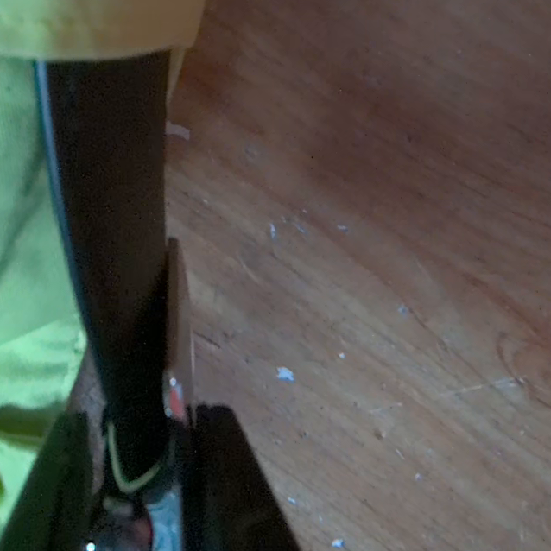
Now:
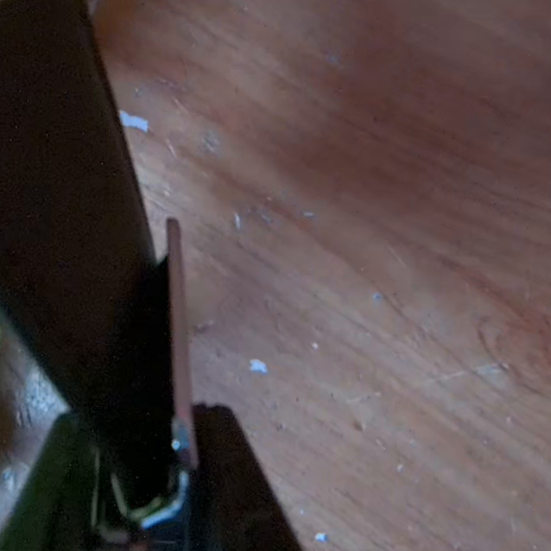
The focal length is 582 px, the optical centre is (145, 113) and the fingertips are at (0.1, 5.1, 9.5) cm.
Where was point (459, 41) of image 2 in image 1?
[492, 68]
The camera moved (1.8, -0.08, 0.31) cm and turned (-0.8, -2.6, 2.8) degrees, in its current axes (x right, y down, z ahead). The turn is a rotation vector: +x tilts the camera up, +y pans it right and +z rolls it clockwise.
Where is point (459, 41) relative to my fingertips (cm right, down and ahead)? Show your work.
Match in image 1: (492, 68)
Lens distortion: small
With the camera's turn undone = (492, 68) rotated by (0.8, 2.6, -2.8) degrees = (526, 40)
Disparity in x = 526 - 459 = 67 px
Pixels from centre = 526 - 145 = 381 px
Depth = (focal length * move right - pixels from centre * move ahead) / disparity = (582 * 1.8 - 381 * 0.31) / 67 = (1047.6 - 118.11) / 67 = 929.49 / 67 = 13.9 cm
Right of the camera = (x - centre x) * depth / focal length = (459 - 145) * 13.9 / 582 = 7.5 cm
Down from the camera = (y - centre y) * depth / focal length = (41 - 113) * 13.9 / 582 = -1.7 cm
Offset = (right, down, depth) - fingertips = (7.5, -1.7, 13.9) - (0.1, 5.1, 9.5) = (7.4, -6.8, 4.4) cm
Between the fingers? no
